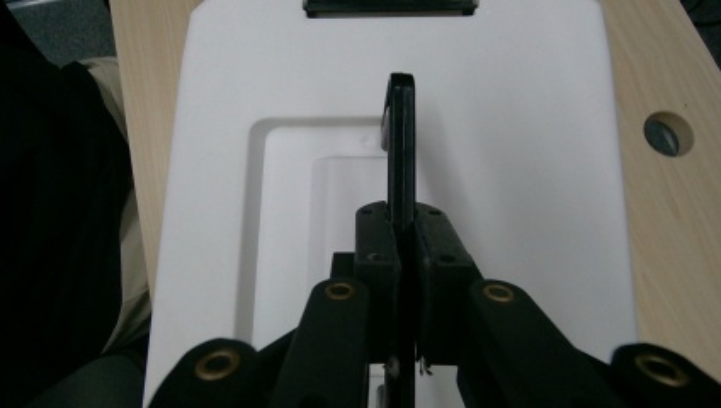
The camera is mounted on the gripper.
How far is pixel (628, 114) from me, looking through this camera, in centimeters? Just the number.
37.6

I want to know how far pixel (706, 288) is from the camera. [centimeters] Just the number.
33.7

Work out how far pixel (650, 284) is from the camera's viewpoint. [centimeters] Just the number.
33.7

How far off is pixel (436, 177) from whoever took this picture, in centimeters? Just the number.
13.1

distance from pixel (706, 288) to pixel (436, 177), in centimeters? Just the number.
36.7

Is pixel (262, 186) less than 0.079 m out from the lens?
nope

